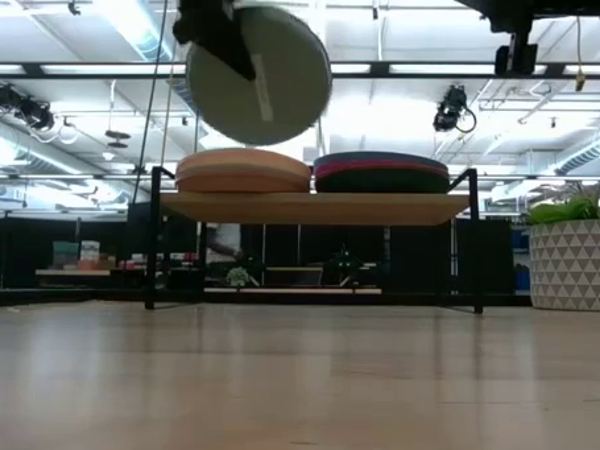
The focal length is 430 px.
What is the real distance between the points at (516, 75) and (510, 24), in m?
0.054
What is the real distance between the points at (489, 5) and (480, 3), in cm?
1.0
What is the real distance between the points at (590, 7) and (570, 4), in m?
0.029
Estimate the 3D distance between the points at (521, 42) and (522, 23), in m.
0.036
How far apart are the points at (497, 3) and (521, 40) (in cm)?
5.9
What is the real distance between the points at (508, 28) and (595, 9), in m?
0.104
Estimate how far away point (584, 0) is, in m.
0.458
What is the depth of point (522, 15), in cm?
44.9
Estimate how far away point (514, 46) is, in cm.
48.6
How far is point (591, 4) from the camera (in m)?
0.470
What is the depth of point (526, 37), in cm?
48.4
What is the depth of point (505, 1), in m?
0.446
